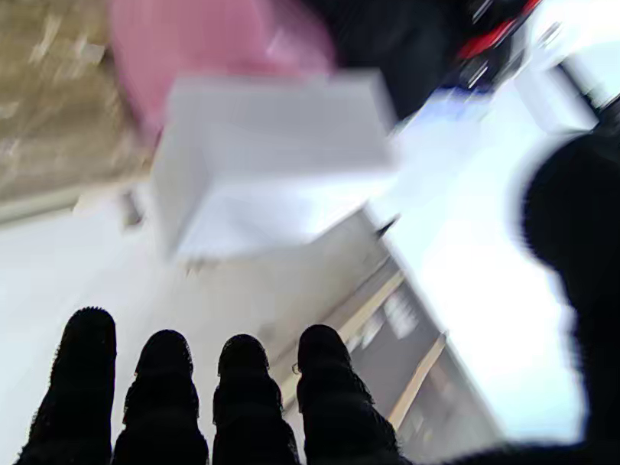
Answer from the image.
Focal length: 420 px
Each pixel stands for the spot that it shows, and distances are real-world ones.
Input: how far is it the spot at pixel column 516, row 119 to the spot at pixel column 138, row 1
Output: 1331 millimeters
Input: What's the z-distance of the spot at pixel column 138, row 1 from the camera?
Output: 116 millimeters
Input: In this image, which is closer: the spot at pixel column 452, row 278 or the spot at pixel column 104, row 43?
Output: the spot at pixel column 104, row 43
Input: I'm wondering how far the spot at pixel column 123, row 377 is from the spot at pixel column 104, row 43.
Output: 462 millimeters
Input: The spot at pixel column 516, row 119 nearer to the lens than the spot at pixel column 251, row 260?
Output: no
